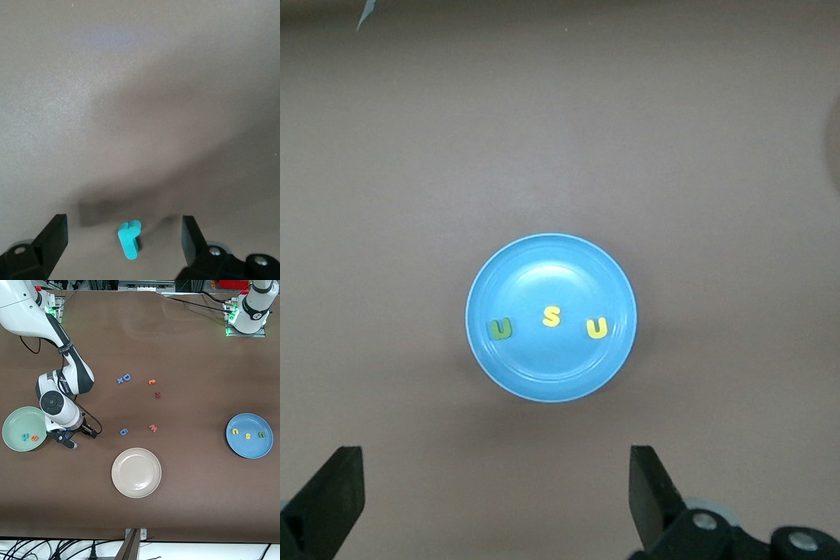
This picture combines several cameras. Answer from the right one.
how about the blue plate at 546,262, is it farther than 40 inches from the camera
no
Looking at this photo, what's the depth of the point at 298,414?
21.0 inches
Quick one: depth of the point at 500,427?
21.6 inches
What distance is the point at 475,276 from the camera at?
21.3 inches
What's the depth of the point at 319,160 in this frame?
20.6 inches
